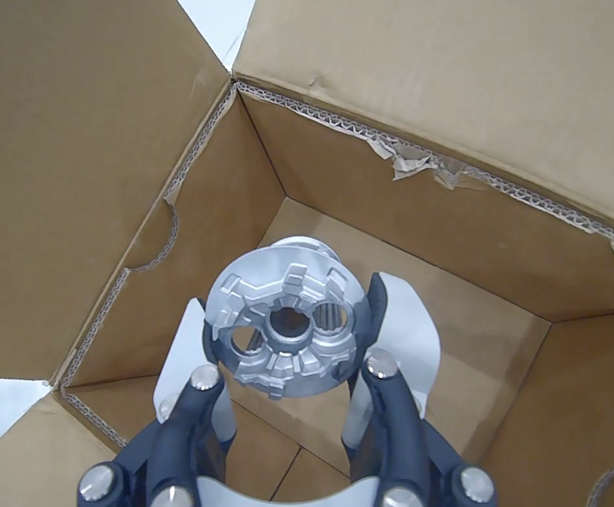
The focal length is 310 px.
Operator: Can you tell if the cardboard box near (x=415, y=221) is more than 42 cm away from the camera? Answer yes or no.
Robot: No.
Operator: Checking: how far is the spot at pixel (x=395, y=230) from my camera right now (centimeters)? Roughly is fine. Use a full sentence.
Robot: The camera sees the spot at pixel (x=395, y=230) at a depth of 28 cm.
Operator: Is the spot at pixel (x=154, y=228) out past 9.5 cm from the camera? Answer yes or no.
Robot: Yes.
Operator: How far into the scene is the spot at pixel (x=49, y=488), counting from the camera (centimeters)? Roughly is fine. Use a full sentence.
Robot: The camera sees the spot at pixel (x=49, y=488) at a depth of 15 cm.
Operator: Is the spot at pixel (x=30, y=436) farther from the camera than the spot at pixel (x=596, y=21), or is it the other way around? Use a full sentence.
Robot: Between the spot at pixel (x=30, y=436) and the spot at pixel (x=596, y=21), the object deeper in the scene is the spot at pixel (x=30, y=436).
Operator: Measure the straight-line distance from the cardboard box near (x=415, y=221) to the spot at pixel (x=395, y=230). Measure in centimeters. Roughly is fine. Use a full sentence.
Robot: The actual distance between the cardboard box near (x=415, y=221) and the spot at pixel (x=395, y=230) is close to 4 cm.
Operator: From where the camera sits, does the spot at pixel (x=519, y=301) lie nearer than the spot at pixel (x=555, y=484)? Answer yes or no.
Robot: No.
Operator: how far is the spot at pixel (x=154, y=228) from the spot at pixel (x=49, y=488) in real life
Measure in centimeters. Roughly is fine. Use a full sentence.
Robot: From the spot at pixel (x=49, y=488) to the spot at pixel (x=154, y=228) it is 16 cm.
